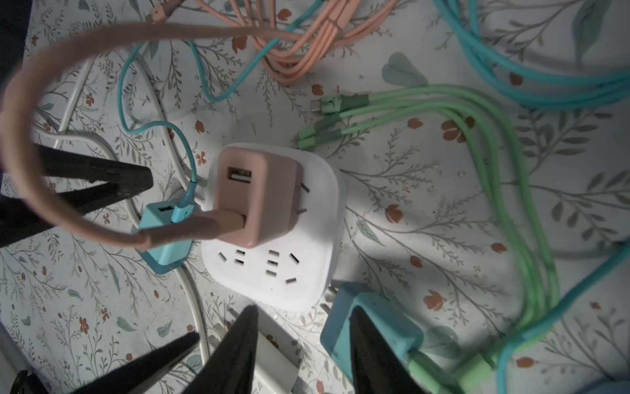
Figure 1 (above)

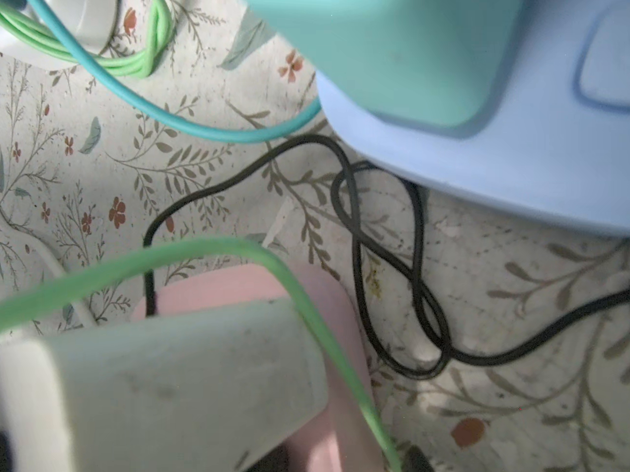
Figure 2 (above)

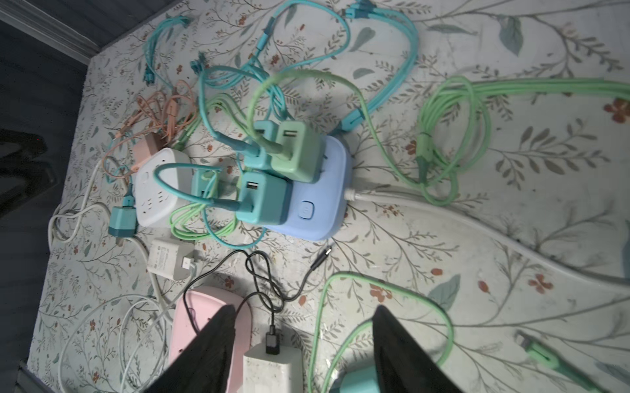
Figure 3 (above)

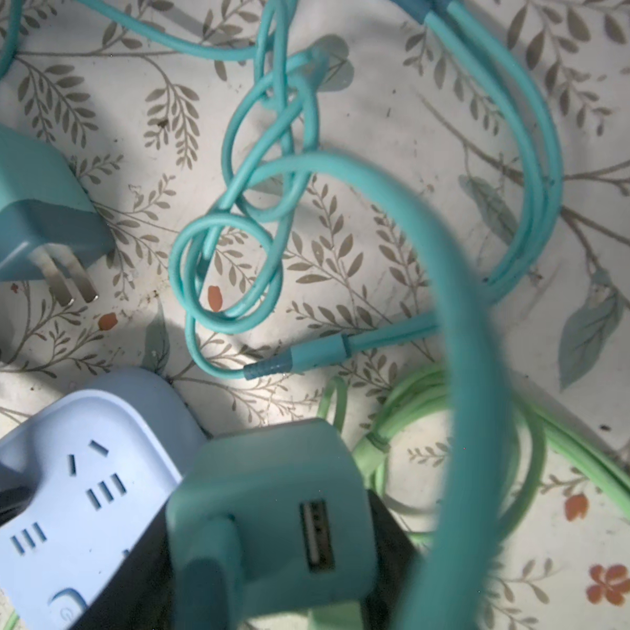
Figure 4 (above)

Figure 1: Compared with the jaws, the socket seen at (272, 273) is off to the left.
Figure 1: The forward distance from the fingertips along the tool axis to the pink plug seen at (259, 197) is 20 mm.
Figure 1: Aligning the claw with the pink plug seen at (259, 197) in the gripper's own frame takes 17 mm left and 44 mm up.
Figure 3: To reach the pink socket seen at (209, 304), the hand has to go left.
